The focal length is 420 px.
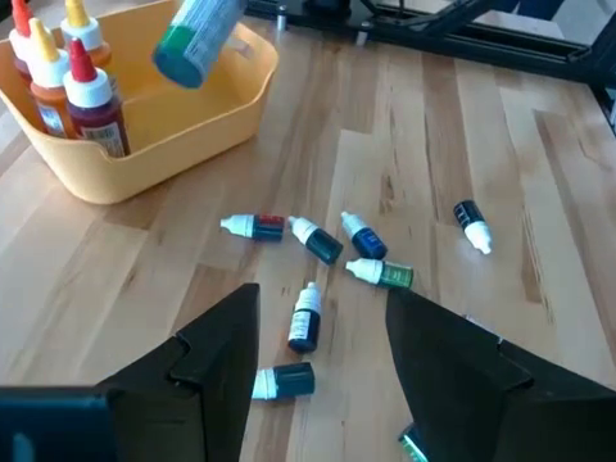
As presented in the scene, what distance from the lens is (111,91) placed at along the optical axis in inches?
11.01

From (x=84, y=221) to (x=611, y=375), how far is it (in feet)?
1.335

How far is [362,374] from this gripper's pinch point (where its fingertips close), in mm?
183

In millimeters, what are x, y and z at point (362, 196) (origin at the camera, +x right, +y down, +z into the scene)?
(49, -31, 379)

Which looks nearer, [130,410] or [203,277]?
[130,410]

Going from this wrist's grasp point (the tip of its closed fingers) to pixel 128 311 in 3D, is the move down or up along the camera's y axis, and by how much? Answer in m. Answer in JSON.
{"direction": "down", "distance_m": 0.035}

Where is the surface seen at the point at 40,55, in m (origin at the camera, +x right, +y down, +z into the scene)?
(-0.186, -0.122, 0.280)

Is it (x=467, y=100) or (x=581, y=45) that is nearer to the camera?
(x=467, y=100)

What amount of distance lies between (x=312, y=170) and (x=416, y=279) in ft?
0.461

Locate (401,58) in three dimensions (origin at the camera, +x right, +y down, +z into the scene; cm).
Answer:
(12.3, -22.9, 55.5)

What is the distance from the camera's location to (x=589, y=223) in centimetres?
39.9

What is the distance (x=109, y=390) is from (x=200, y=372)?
2.7cm

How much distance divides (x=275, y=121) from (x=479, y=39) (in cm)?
35.2

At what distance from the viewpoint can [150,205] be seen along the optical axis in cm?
33.8

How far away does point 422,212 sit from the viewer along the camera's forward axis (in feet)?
1.237

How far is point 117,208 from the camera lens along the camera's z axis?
0.332m

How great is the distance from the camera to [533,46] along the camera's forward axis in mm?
596

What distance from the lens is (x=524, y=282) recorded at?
1.123 ft

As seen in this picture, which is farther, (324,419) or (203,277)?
(203,277)

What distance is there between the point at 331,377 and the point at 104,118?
0.233 meters

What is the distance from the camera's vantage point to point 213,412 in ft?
0.202

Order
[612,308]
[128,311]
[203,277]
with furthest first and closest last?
[612,308]
[203,277]
[128,311]

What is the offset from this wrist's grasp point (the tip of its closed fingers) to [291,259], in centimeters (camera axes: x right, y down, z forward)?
(-1.9, 0.3, 21.4)

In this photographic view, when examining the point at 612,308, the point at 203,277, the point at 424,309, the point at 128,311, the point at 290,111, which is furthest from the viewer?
the point at 290,111

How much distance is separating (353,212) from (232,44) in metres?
0.199

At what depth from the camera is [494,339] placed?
77 mm

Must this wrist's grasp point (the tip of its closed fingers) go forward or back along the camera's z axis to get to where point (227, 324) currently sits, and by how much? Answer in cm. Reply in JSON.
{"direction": "back", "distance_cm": 3.1}
